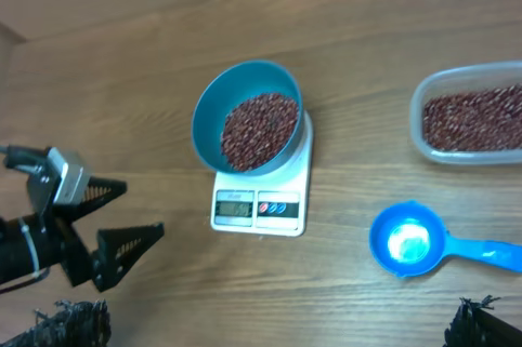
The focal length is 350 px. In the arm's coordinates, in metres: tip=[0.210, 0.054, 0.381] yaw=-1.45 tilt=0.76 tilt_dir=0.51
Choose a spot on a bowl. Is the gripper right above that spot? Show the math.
Bowl: pixel (498, 75)
Going straight down, the gripper lands at: (388, 295)
Error right in the image: about 0.146 m
Error up in the image: about 0.251 m
Image right, in the arm's axes = (cos(yaw), sin(yaw)) = (cos(-1.45), sin(-1.45)) = (0.121, -0.993)
Image up, in the arm's axes = (-sin(yaw), cos(yaw)) = (0.993, 0.121)
Move = error right * image right + error up * image up = 0.146 * (0.121, -0.993) + 0.251 * (0.993, 0.121) = (0.267, -0.115) m
Goal = tip + move = (0.210, 0.054) + (0.267, -0.115) = (0.477, -0.061) m
Length of the move = sqrt(0.267^2 + (-0.115)^2) = 0.291 m
Lined up (within 0.02 m)? 0.291 >= 0.02, so no
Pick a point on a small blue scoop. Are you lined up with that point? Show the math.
Small blue scoop: pixel (412, 241)
Going straight down, the gripper lands at: (388, 295)
Error right in the image: about 0.034 m
Error up in the image: about 0.065 m
Image right, in the arm's axes = (cos(yaw), sin(yaw)) = (cos(-1.45), sin(-1.45)) = (0.121, -0.993)
Image up, in the arm's axes = (-sin(yaw), cos(yaw)) = (0.993, 0.121)
Move = error right * image right + error up * image up = 0.034 * (0.121, -0.993) + 0.065 * (0.993, 0.121) = (0.069, -0.026) m
Goal = tip + move = (0.210, 0.054) + (0.069, -0.026) = (0.279, 0.028) m
Length of the move = sqrt(0.069^2 + (-0.026)^2) = 0.074 m
Lined up (within 0.02 m)? 0.074 >= 0.02, so no
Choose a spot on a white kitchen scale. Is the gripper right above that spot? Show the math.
White kitchen scale: pixel (260, 201)
Going straight down, the gripper lands at: (388, 295)
Error right in the image: about -0.176 m
Error up in the image: about 0.134 m
Image right, in the arm's axes = (cos(yaw), sin(yaw)) = (cos(-1.45), sin(-1.45)) = (0.121, -0.993)
Image up, in the arm's axes = (-sin(yaw), cos(yaw)) = (0.993, 0.121)
Move = error right * image right + error up * image up = -0.176 * (0.121, -0.993) + 0.134 * (0.993, 0.121) = (0.112, 0.191) m
Goal = tip + move = (0.210, 0.054) + (0.112, 0.191) = (0.322, 0.245) m
Length of the move = sqrt(0.112^2 + 0.191^2) = 0.221 m
Lined up (within 0.02 m)? 0.221 >= 0.02, so no
